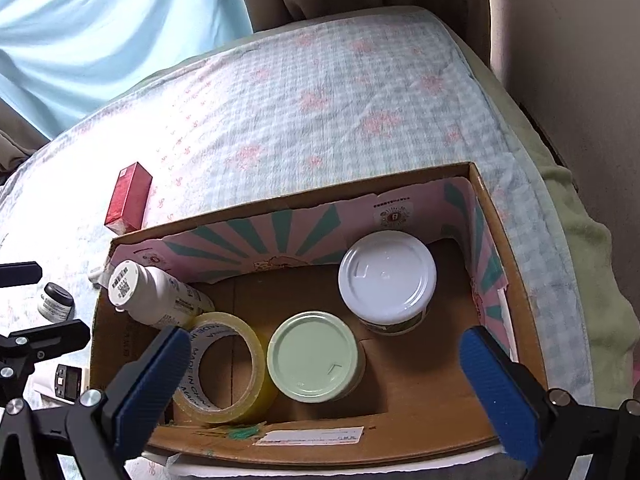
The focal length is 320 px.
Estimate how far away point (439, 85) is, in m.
0.375
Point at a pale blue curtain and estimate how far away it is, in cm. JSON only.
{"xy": [105, 19], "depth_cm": 64.1}
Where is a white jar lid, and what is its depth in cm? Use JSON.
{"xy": [387, 273], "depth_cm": 21.5}
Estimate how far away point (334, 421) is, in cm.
20.1
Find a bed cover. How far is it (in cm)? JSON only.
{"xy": [64, 195], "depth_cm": 51.3}
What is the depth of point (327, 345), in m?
0.219
